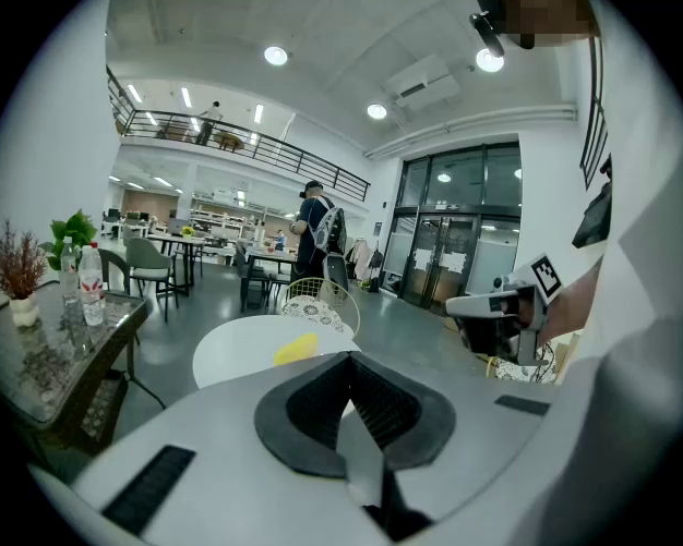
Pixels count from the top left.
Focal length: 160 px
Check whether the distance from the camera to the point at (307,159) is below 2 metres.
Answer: No
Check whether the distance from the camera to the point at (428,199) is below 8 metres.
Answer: Yes
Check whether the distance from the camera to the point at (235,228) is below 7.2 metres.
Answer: Yes
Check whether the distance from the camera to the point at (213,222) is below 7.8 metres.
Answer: Yes
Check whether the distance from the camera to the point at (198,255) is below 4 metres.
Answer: Yes
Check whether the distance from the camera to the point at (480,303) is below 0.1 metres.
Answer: No
